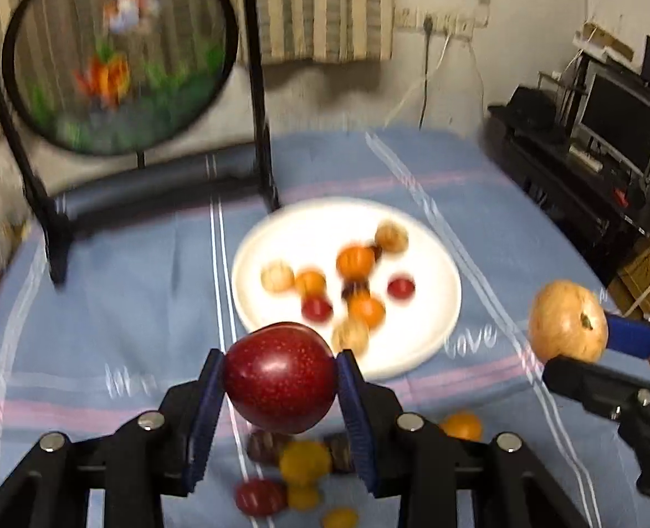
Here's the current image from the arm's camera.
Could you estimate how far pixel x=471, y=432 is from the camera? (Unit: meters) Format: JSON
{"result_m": 0.254}
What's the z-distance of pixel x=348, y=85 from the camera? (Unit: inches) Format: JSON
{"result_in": 41.5}
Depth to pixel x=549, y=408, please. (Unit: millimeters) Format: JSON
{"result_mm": 288}
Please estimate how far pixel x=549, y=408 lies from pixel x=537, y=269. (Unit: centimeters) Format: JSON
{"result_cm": 20.4}
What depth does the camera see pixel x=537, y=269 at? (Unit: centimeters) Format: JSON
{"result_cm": 42.0}
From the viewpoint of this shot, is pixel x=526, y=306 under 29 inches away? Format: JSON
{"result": true}
